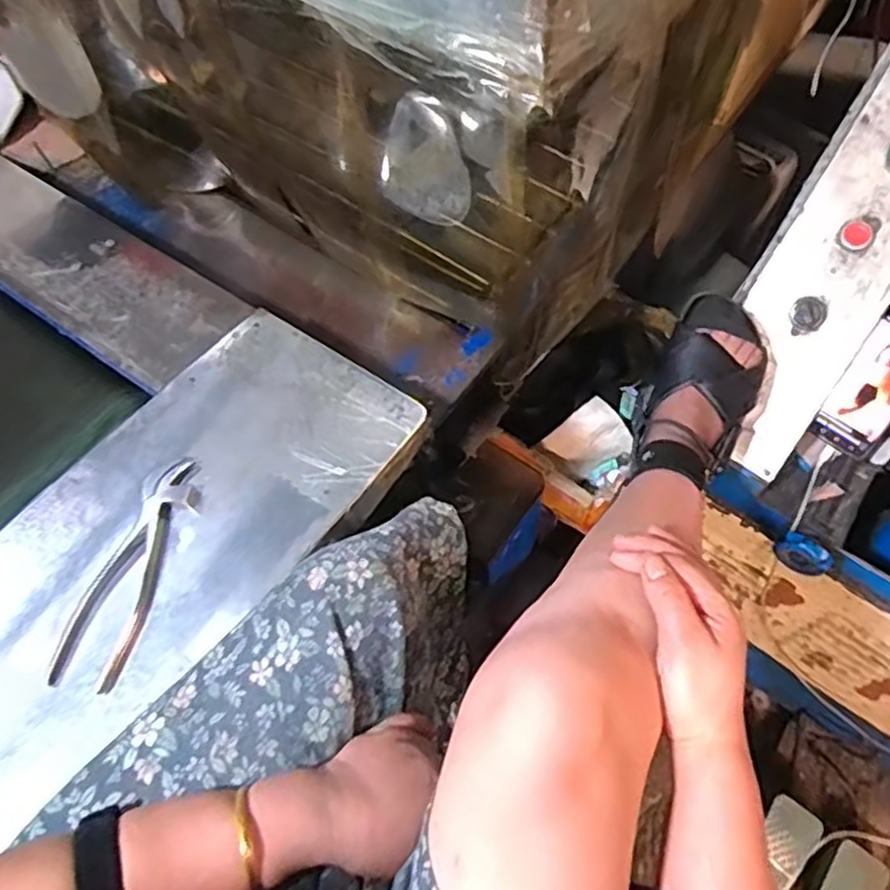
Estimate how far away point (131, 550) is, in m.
0.562
